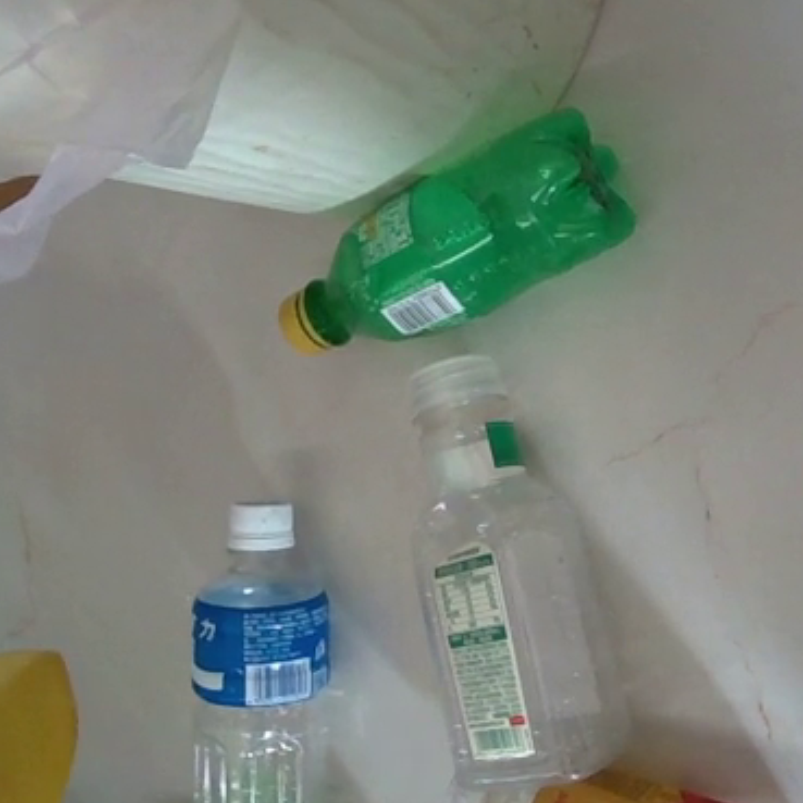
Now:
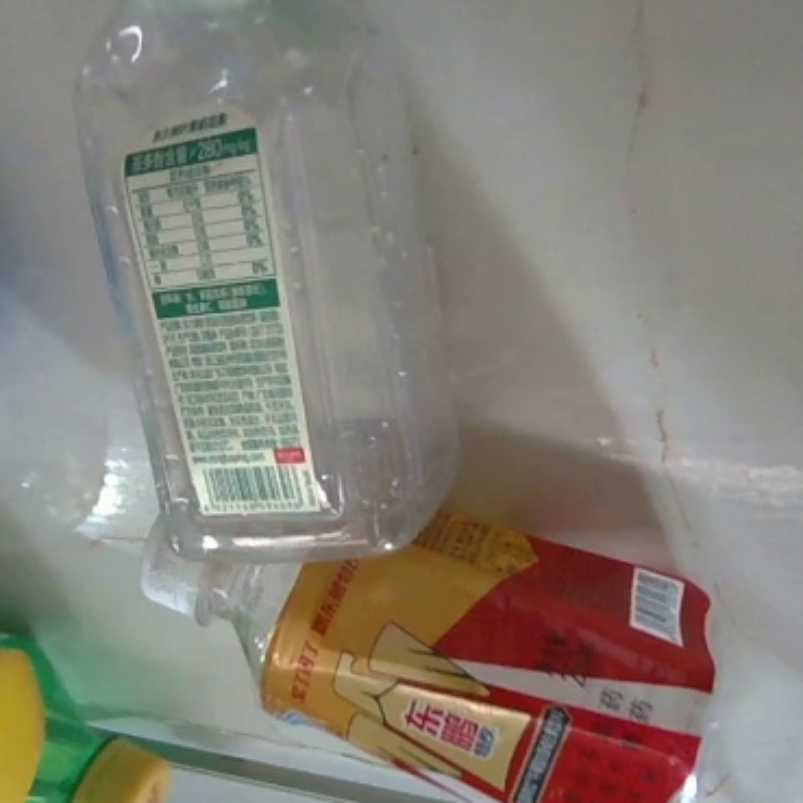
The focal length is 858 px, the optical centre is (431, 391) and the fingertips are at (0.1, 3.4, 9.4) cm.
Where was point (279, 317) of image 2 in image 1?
[507, 644]
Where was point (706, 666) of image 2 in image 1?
out of view
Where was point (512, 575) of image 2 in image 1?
out of view
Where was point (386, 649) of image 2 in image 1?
out of view
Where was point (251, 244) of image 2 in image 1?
[492, 608]
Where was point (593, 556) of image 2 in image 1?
out of view
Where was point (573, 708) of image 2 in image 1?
out of view
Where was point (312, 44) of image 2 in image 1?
[519, 510]
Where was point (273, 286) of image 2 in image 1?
[503, 629]
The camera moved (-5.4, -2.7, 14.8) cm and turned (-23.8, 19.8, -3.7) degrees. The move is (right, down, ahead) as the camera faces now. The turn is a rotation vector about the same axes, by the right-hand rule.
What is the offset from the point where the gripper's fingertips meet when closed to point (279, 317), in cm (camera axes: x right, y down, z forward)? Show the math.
Same point in image 1: (507, 644)
Lens distortion: small
Without the rotation = (507, 644) rotated by (23.8, -19.8, 3.7) degrees = (199, 273)
Shift in x = 199 - 279 = -80 px
Pixels from centre = 199 - 431 = -232 px
Depth = (focal length · move right - pixels from centre · move ahead) / shift = (858 · (-5.4) - (-232) · 14.8) / (-80) = (-4633.2 - (-3433.6)) / (-80) = -1199.6 / (-80) = 15.0 cm
Right of the camera = (x - centre x) · depth / focal length = (279 - 431) · 15.0 / 858 = -2.7 cm
Down from the camera = (y - centre y) · depth / focal length = (317 - 391) · 15.0 / 858 = -1.3 cm
Offset = (right, down, depth) - fingertips = (-2.7, -1.3, 15.0) - (0.1, 3.4, 9.4) = (-2.8, -4.7, 5.6) cm
Between the fingers? no
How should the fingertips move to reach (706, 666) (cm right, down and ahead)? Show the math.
Same point in image 1: out of view, so can't triangulate
Depth ≈ 17.1 cm
Right of the camera = (x - centre x) · depth / focal length = (706 - 431) · 17.1 / 858 = 5.5 cm
Down from the camera = (y - centre y) · depth / focal length = (666 - 391) · 17.1 / 858 = 5.5 cm
Offset = (right, down, depth) - fingertips = (5.5, 5.5, 17.1) - (0.1, 3.4, 9.4) = (5.4, 2.1, 7.7) cm
Between the fingers? no
